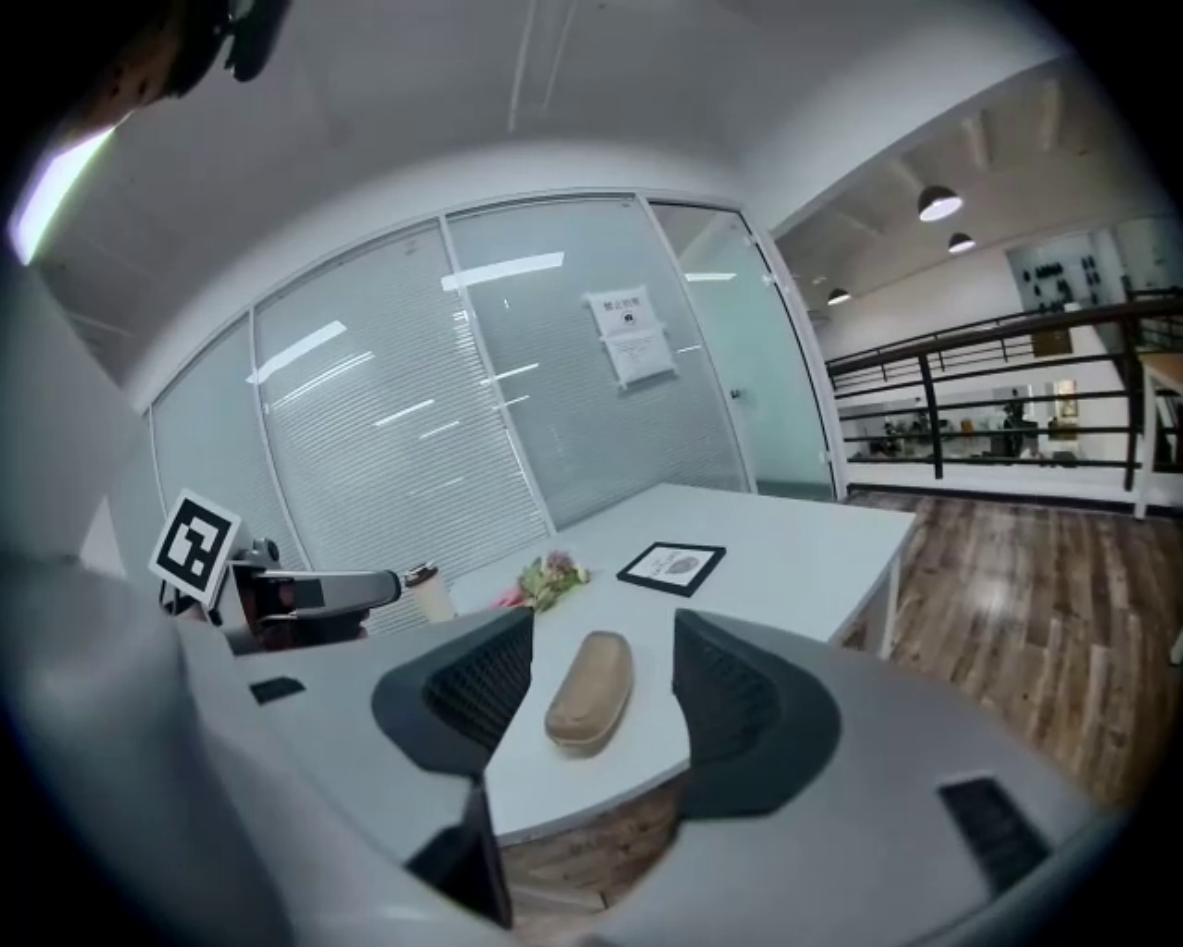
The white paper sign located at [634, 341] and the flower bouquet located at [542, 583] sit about 45 inches from each other.
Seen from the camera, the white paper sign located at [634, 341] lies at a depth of 49 inches.
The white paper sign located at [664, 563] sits 24 inches from the camera.
